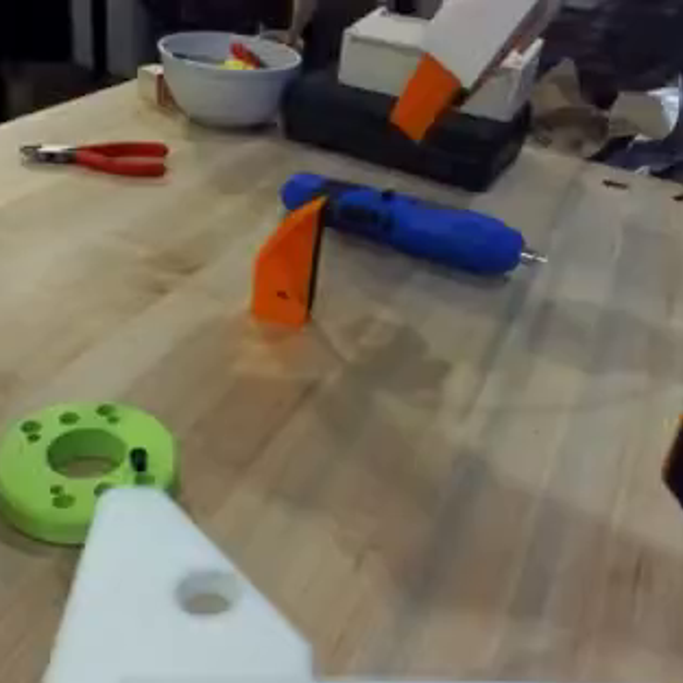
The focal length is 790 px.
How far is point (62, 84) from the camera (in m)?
2.323
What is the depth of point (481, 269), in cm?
62.4
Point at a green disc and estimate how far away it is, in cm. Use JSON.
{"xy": [81, 448], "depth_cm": 40.4}
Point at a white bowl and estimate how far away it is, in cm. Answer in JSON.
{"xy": [228, 99], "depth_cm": 82.1}
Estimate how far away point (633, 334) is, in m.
0.585
